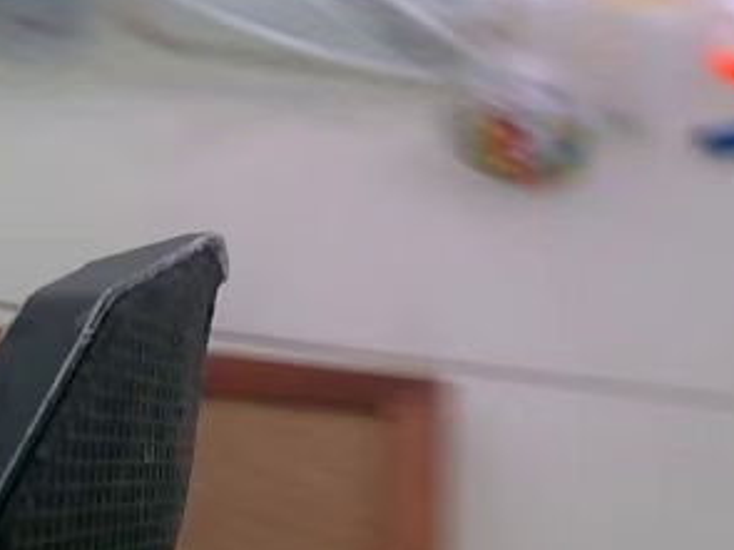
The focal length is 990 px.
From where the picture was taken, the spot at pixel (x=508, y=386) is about 0.32 m away.
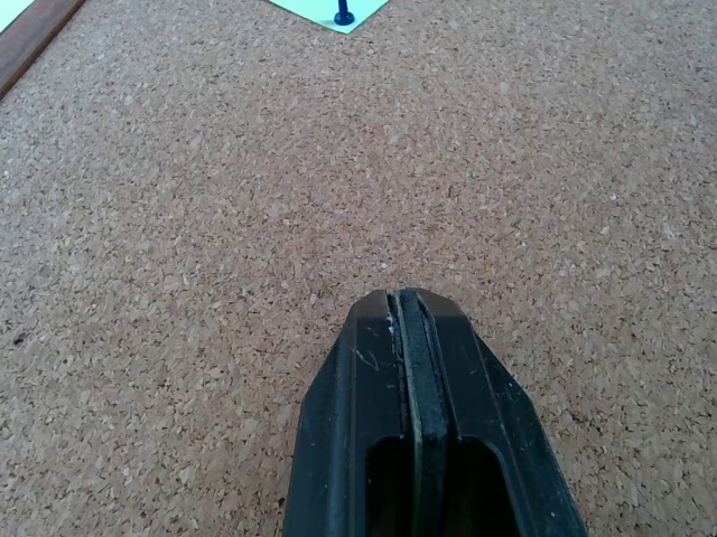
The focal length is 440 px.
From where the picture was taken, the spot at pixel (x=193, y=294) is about 0.11 m away.
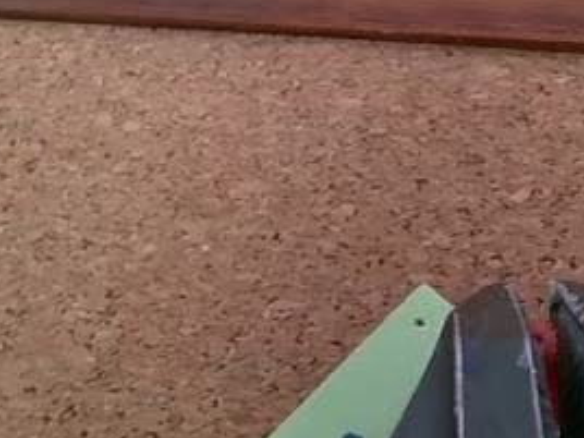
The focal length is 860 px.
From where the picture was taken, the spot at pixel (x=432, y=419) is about 0.07 m away.
